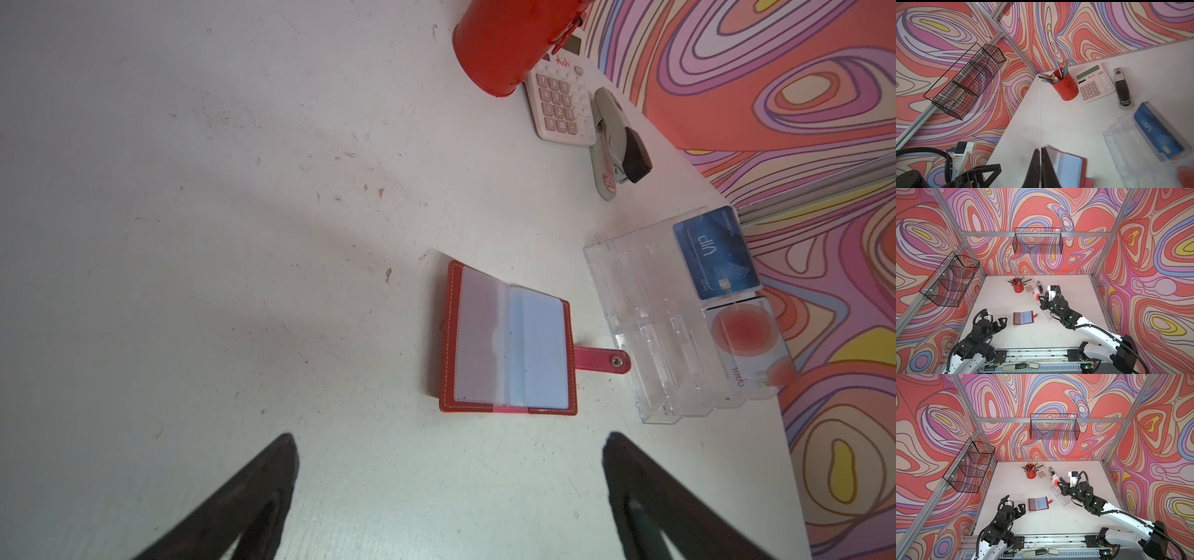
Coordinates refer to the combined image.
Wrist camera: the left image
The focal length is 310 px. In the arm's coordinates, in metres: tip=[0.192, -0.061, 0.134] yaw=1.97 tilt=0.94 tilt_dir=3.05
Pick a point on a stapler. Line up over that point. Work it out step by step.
Stapler: at (619, 140)
Spot straight below the gripper: (338, 423)
Gap right in the image ≈ 0.318 m
Gap up in the image ≈ 0.308 m
Image right, in the arm's axes = (cos(yaw), sin(yaw)) = (cos(1.97), sin(1.97)) = (-0.389, 0.921)
Image up, in the arm's axes = (-sin(yaw), cos(yaw)) = (-0.921, -0.389)
Move = gap right · image right + gap up · image up = 0.318 · (-0.389, 0.921) + 0.308 · (-0.921, -0.389) = (-0.407, 0.173) m
Target = tip + move = (0.192, -0.061) + (-0.407, 0.173) = (-0.215, 0.112) m
Distance to move = √((-0.407)² + 0.173²) = 0.442 m
Lined up before the move (within 0.02 m)? 0.442 ≥ 0.02, so no
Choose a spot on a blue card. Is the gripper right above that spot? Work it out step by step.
Blue card: at (715, 252)
Spot straight below the gripper: (338, 423)
Gap right in the image ≈ 0.369 m
Gap up in the image ≈ 0.151 m
Image right, in the arm's axes = (cos(yaw), sin(yaw)) = (cos(1.97), sin(1.97)) = (-0.389, 0.921)
Image up, in the arm's axes = (-sin(yaw), cos(yaw)) = (-0.921, -0.389)
Move = gap right · image right + gap up · image up = 0.369 · (-0.389, 0.921) + 0.151 · (-0.921, -0.389) = (-0.283, 0.281) m
Target = tip + move = (0.192, -0.061) + (-0.283, 0.281) = (-0.091, 0.220) m
Distance to move = √((-0.283)² + 0.281²) = 0.399 m
Lined up (within 0.02 m)? 0.399 ≥ 0.02, so no
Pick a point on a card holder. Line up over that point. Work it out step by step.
Card holder: at (509, 344)
Spot straight below the gripper: (338, 423)
Gap right in the image ≈ 0.134 m
Gap up in the image ≈ 0.052 m
Image right, in the arm's axes = (cos(yaw), sin(yaw)) = (cos(1.97), sin(1.97)) = (-0.389, 0.921)
Image up, in the arm's axes = (-sin(yaw), cos(yaw)) = (-0.921, -0.389)
Move = gap right · image right + gap up · image up = 0.134 · (-0.389, 0.921) + 0.052 · (-0.921, -0.389) = (-0.100, 0.103) m
Target = tip + move = (0.192, -0.061) + (-0.100, 0.103) = (0.092, 0.042) m
Distance to move = √((-0.100)² + 0.103²) = 0.144 m
Lined up before the move (within 0.02 m)? 0.144 ≥ 0.02, so no
